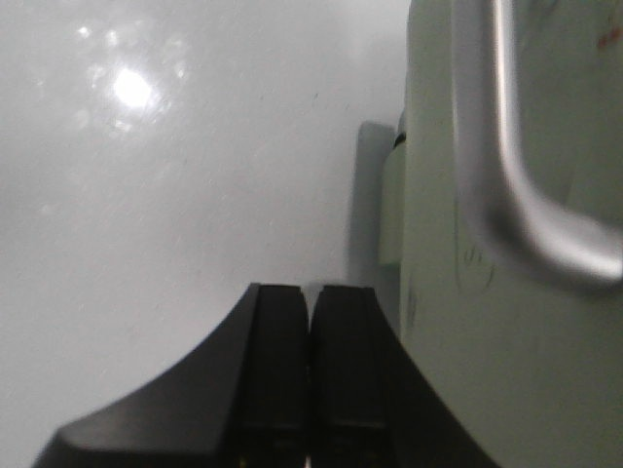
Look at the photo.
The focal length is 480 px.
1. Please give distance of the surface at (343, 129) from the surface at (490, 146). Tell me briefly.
About 10.1 in.
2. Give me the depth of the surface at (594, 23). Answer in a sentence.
The surface at (594, 23) sits about 6.3 in away.
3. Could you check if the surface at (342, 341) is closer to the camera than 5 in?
Yes
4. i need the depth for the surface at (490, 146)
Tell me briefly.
5.3 in or so.
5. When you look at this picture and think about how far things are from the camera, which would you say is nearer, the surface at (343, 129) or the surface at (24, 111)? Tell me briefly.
Looks like the surface at (24, 111).
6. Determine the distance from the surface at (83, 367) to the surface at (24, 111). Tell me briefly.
~6.3 in
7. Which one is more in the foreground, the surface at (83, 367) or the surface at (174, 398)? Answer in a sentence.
The surface at (174, 398) is in front.
